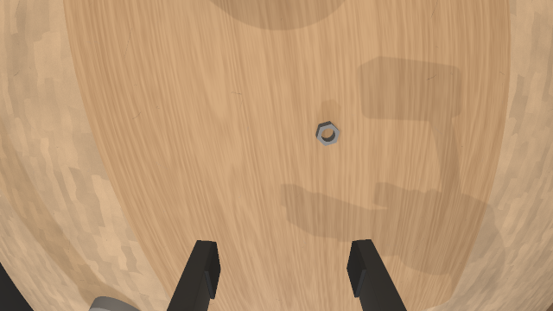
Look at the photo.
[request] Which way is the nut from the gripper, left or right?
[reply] Right.
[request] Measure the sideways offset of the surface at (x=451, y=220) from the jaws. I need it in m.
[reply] Right: 0.154 metres.
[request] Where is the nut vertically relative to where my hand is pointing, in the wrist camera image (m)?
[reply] Up: 0.025 metres.
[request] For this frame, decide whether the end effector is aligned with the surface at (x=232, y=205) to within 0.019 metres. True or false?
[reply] False.
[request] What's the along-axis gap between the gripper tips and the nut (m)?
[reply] ~0.077 metres.
